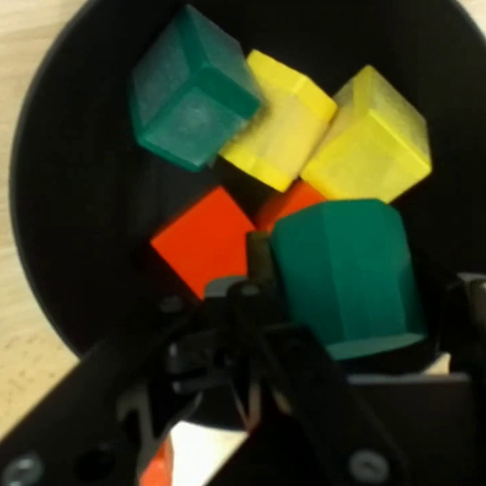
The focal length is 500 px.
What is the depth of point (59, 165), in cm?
17.0
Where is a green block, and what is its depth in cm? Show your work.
Pixel: (354, 270)
Edge pixels: (329, 201), (367, 356)
Apparent size = sqrt((367 - 329)^2 + (356 - 201)^2) = 160 px
Actual size: about 4.6 cm
Distance from the camera = focal length * actual size / apparent size = 500 * 4.6 / 160 = 14.4 cm
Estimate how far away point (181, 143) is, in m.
0.168
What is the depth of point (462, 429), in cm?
8.3
